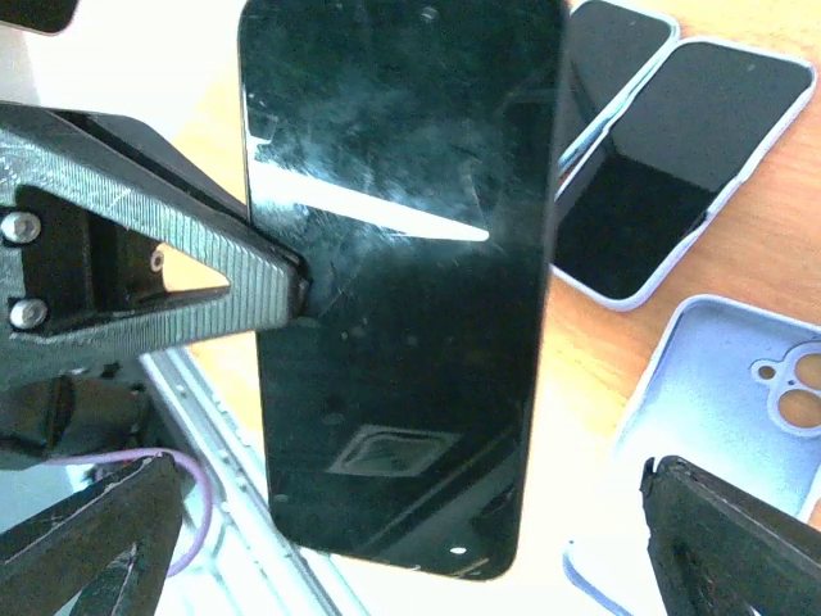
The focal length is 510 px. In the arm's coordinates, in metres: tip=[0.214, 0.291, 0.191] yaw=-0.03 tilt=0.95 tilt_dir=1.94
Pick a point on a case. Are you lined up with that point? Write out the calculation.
Case: at (702, 407)
Going straight down, the gripper lands at: (483, 490)
Error right in the image ≈ 0.054 m
Error up in the image ≈ 0.039 m
Image right, in the arm's axes = (cos(yaw), sin(yaw)) = (cos(-0.03), sin(-0.03)) = (1.000, -0.030)
Image up, in the arm's axes = (-sin(yaw), cos(yaw)) = (0.030, 1.000)
Move = error right * image right + error up * image up = 0.054 * (1.000, -0.030) + 0.039 * (0.030, 1.000) = (0.055, 0.037) m
Target = tip + move = (0.214, 0.291) + (0.055, 0.037) = (0.269, 0.328) m
Distance to move = sqrt(0.055^2 + 0.037^2) = 0.066 m
Lined up (within 0.02 m)? 0.066 >= 0.02, so no
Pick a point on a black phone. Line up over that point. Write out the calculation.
Black phone: at (620, 41)
Going straight down, the gripper lands at: (483, 490)
Error right in the image ≈ 0.054 m
Error up in the image ≈ 0.254 m
Image right, in the arm's axes = (cos(yaw), sin(yaw)) = (cos(-0.03), sin(-0.03)) = (1.000, -0.030)
Image up, in the arm's axes = (-sin(yaw), cos(yaw)) = (0.030, 1.000)
Move = error right * image right + error up * image up = 0.054 * (1.000, -0.030) + 0.254 * (0.030, 1.000) = (0.062, 0.252) m
Target = tip + move = (0.214, 0.291) + (0.062, 0.252) = (0.276, 0.543) m
Distance to move = sqrt(0.062^2 + 0.252^2) = 0.260 m
Lined up to begin with (within 0.02 m)? 0.260 >= 0.02, so no
